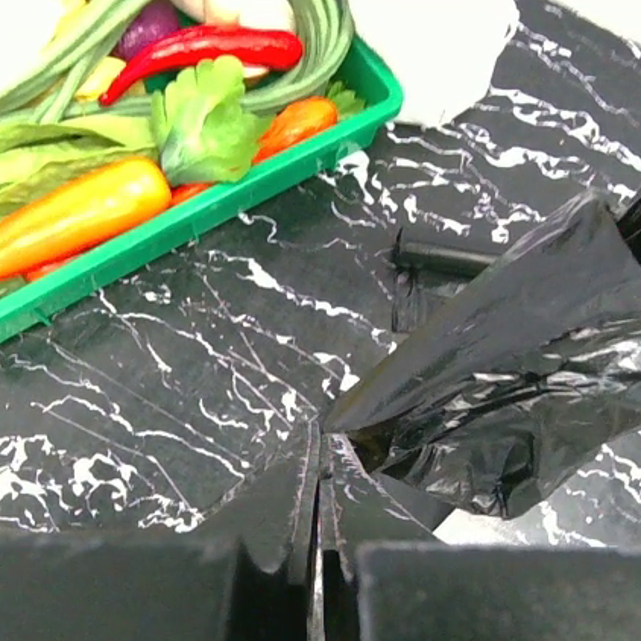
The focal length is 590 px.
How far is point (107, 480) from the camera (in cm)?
41.2
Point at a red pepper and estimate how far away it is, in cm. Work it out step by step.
Position in the image: (271, 49)
Edge pixels: (121, 72), (295, 36)
Span in pixels = √((295 − 121)² + (72 − 36)²) = 178 px
Physical span ≈ 13.6 cm
Depth = focal length × physical span / span in pixels = 590 × 13.6 / 178 = 45.1 cm
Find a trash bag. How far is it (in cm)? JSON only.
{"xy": [561, 350], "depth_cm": 13.0}
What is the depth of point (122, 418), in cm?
42.4
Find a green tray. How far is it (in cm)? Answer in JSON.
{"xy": [31, 304], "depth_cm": 38.1}
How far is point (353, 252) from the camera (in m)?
0.472
